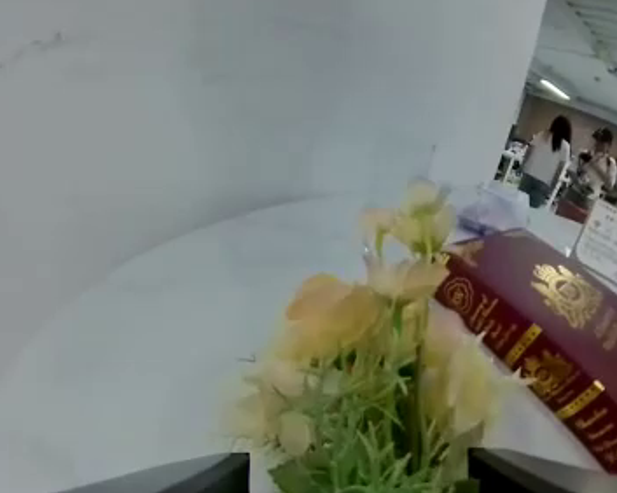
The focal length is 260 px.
Is the spot at pixel (383, 97) in excess of 200mm from the lens?
yes
Check whether the distance from the camera to the spot at pixel (343, 177) exceeds 300mm.
yes
Depth estimate for the spot at pixel (586, 343), please. Give it in mm.
120mm
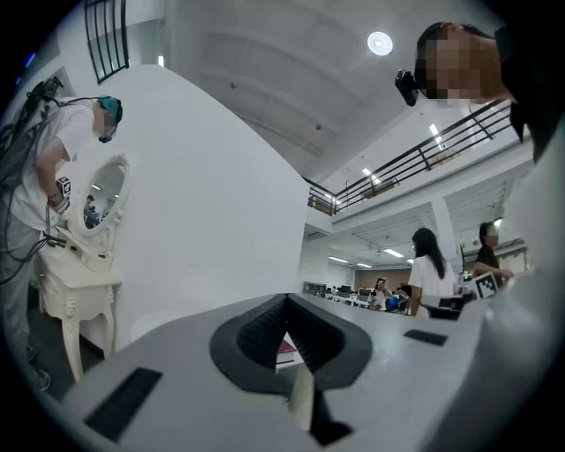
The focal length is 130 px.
Is the spot at pixel (320, 259) in excess of 3000mm from the lens?
yes
Check whether the distance from the camera to the spot at pixel (181, 131) exceeds 430mm.
yes
Depth estimate for the spot at pixel (271, 225), please. Give it in mm.
1091mm
